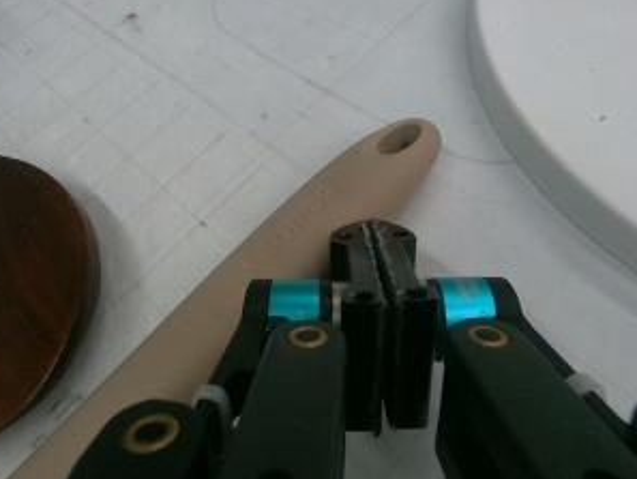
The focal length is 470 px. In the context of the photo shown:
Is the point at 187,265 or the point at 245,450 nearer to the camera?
the point at 245,450

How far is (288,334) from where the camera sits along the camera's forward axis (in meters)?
0.064

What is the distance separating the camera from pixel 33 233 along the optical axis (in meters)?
0.125

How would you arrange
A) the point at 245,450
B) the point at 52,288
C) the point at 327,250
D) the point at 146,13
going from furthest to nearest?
the point at 146,13, the point at 52,288, the point at 327,250, the point at 245,450

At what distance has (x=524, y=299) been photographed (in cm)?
10.4

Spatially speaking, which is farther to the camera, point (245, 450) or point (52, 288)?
point (52, 288)

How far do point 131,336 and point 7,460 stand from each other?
0.128ft

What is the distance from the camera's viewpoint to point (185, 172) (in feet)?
0.462

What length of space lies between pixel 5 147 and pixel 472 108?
0.511 ft

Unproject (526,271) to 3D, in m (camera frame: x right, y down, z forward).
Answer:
(0.048, 0.007, 0.107)

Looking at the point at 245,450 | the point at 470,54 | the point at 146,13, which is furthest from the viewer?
the point at 146,13

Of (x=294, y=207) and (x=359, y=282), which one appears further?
(x=294, y=207)

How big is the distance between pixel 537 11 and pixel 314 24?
71mm

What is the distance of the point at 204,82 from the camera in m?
0.158

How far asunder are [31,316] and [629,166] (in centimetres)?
14.5

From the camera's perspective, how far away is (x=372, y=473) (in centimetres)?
9.4

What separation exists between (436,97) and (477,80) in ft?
0.040

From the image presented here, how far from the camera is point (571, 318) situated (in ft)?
0.331

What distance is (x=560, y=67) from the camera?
11.9cm

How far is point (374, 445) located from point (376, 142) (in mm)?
65

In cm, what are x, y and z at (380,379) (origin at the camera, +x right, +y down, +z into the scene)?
(1.0, 2.2, 7.3)

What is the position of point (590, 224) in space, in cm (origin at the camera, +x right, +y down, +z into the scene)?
(6.3, -0.3, 10.6)

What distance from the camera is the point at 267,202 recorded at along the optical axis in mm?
130
